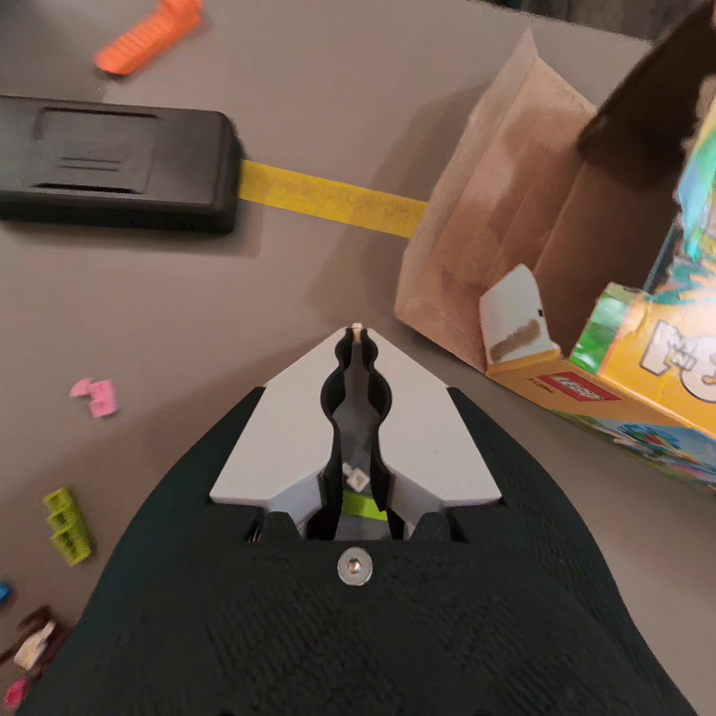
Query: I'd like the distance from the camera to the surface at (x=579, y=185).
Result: 17.6 cm
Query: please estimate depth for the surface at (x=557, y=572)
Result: 5.3 cm
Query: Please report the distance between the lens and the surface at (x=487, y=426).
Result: 8.2 cm
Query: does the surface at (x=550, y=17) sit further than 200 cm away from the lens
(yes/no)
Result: No
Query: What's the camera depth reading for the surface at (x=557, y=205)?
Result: 17.3 cm
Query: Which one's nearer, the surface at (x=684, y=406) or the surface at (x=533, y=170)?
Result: The surface at (x=684, y=406)
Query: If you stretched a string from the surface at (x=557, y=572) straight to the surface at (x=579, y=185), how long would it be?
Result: 20.8 cm
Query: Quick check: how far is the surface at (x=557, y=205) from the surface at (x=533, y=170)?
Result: 2.4 cm
